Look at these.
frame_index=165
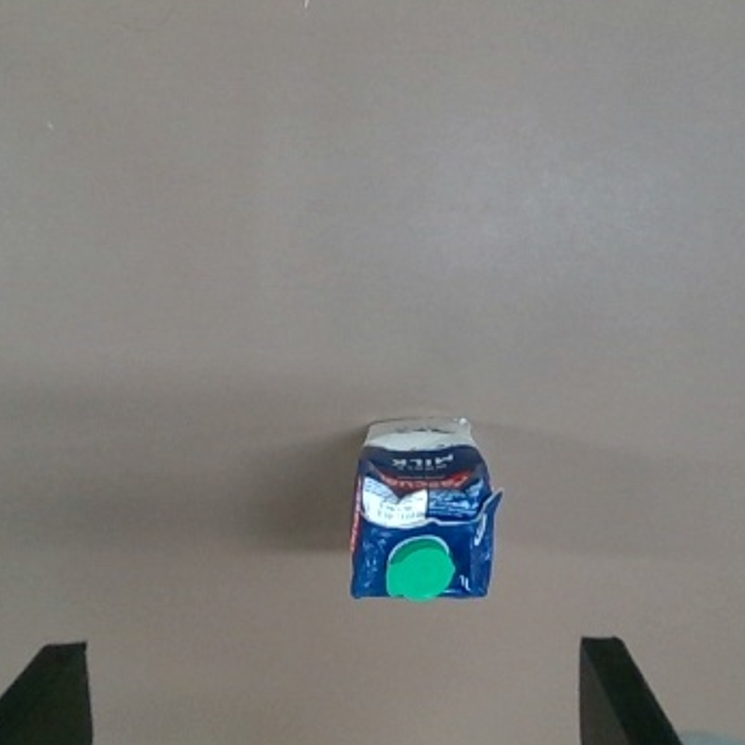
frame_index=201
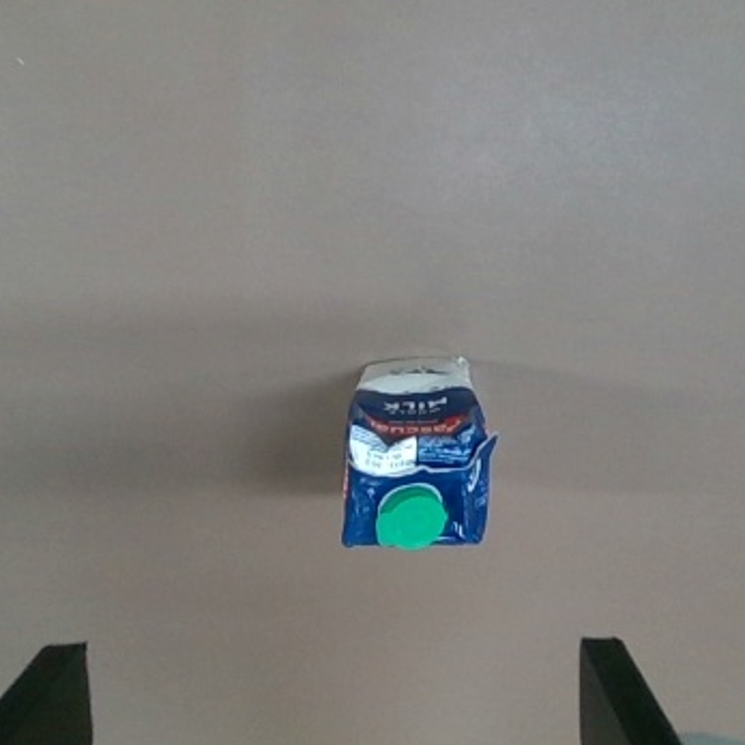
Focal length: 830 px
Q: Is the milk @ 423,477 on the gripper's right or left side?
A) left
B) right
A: B
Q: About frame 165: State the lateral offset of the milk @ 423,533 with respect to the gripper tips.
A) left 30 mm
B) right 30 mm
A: B
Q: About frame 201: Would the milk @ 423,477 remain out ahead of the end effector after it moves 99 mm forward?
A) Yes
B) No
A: A
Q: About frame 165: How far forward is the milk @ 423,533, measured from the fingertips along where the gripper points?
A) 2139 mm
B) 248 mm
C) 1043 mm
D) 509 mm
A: B
